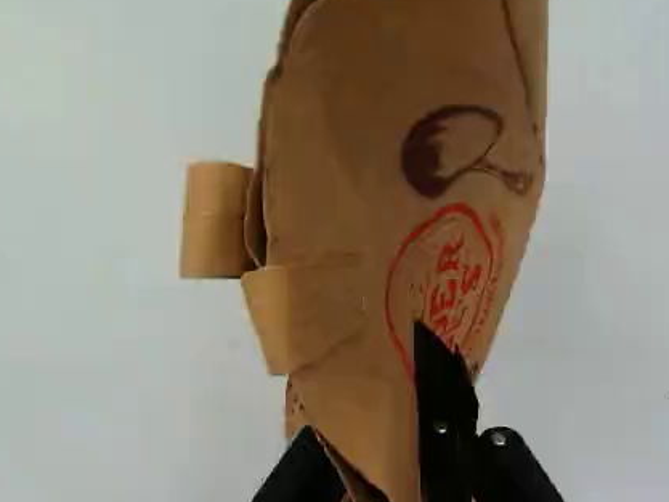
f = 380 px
Operator: What's the z-distance of pixel (x=244, y=422) from the camera, in centimeters?
Robot: 65.7 centimeters
Operator: What is the depth value of pixel (x=125, y=470), in centimeters?
Robot: 68.2 centimeters
Operator: Tell me the distance between the camera and pixel (x=246, y=18). I need it in centimeters.
Robot: 73.0 centimeters
Operator: What's the range from the camera to pixel (x=637, y=369), in centimeters?
Robot: 54.8 centimeters
Operator: Which is farther out, pixel (x=217, y=461) or pixel (x=626, y=392)?
Robot: pixel (x=217, y=461)
Operator: depth of pixel (x=650, y=299)
I need it in centimeters.
Robot: 55.5 centimeters
